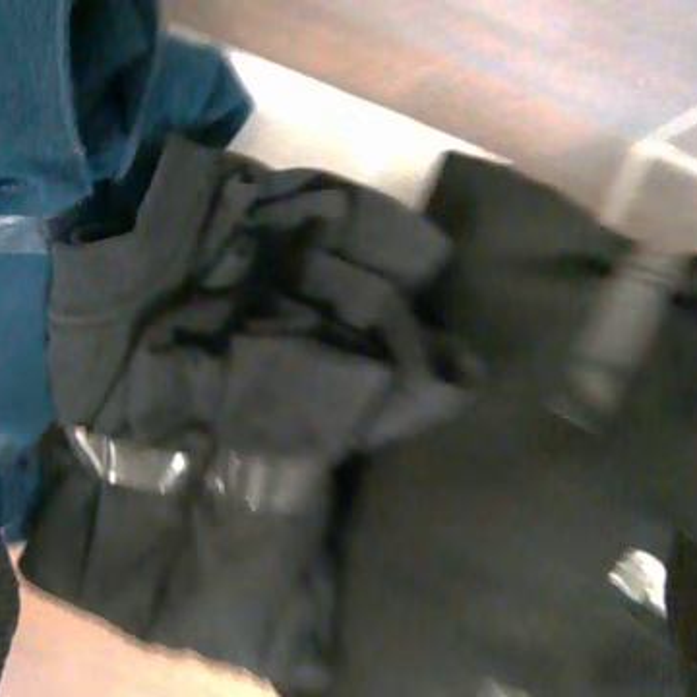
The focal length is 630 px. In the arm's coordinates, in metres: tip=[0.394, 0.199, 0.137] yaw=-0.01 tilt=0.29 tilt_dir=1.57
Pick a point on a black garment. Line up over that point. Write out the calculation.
Black garment: at (504, 506)
Spot straight below the gripper: (316, 436)
Error right in the picture: about 0.051 m
Error up in the picture: about -0.018 m
Picture right, in the arm's axes = (cos(yaw), sin(yaw)) = (cos(-0.01), sin(-0.01)) = (1.000, -0.010)
Picture up, in the arm's axes = (-sin(yaw), cos(yaw)) = (0.010, 1.000)
Move = error right * picture right + error up * picture up = 0.051 * (1.000, -0.010) + (-0.018) * (0.010, 1.000) = (0.051, -0.019) m
Target = tip + move = (0.394, 0.199) + (0.051, -0.019) = (0.445, 0.180) m
Length of the move = sqrt(0.051^2 + (-0.019)^2) = 0.054 m
Lined up to begin with (within 0.02 m)? 0.054 >= 0.02, so no
